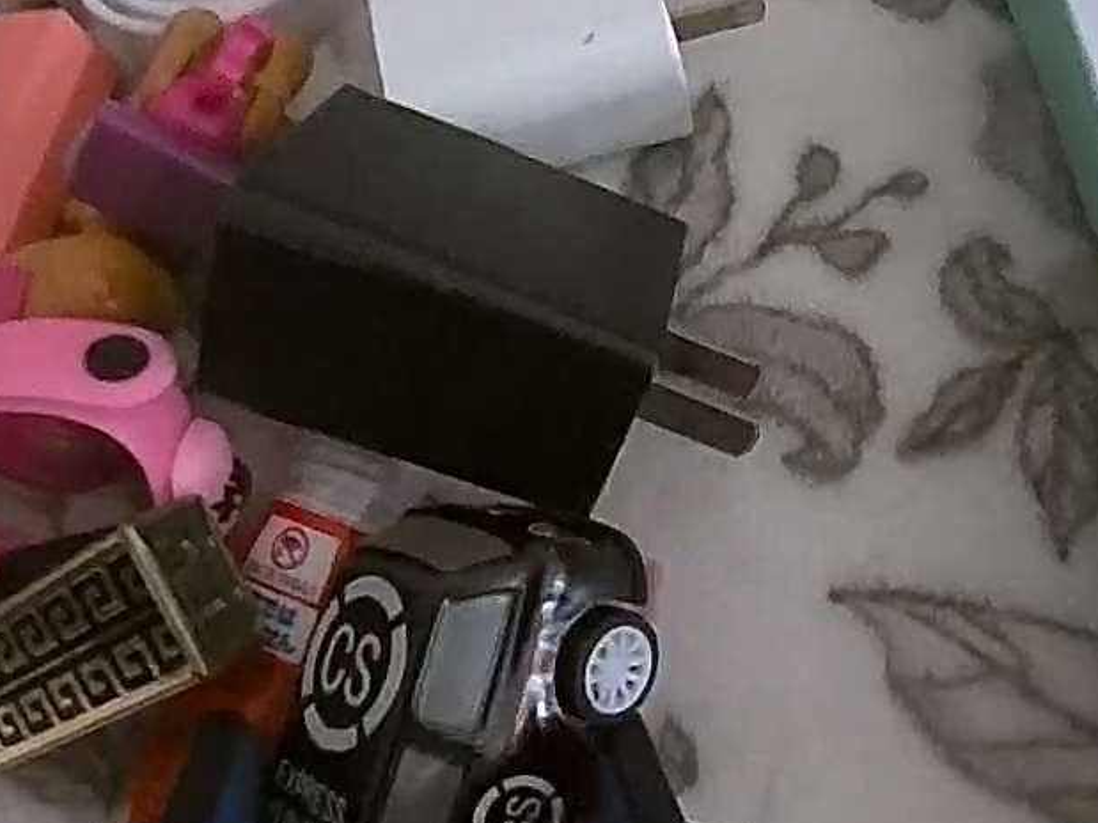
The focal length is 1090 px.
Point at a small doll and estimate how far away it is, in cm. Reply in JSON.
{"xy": [238, 84], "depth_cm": 14.8}
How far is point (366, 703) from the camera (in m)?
0.11
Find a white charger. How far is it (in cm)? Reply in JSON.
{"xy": [531, 22], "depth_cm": 14.3}
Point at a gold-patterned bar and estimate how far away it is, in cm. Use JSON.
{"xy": [52, 687], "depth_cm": 13.4}
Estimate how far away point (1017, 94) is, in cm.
14.2
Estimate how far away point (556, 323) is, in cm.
11.5
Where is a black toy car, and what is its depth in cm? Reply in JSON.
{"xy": [451, 793], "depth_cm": 10.8}
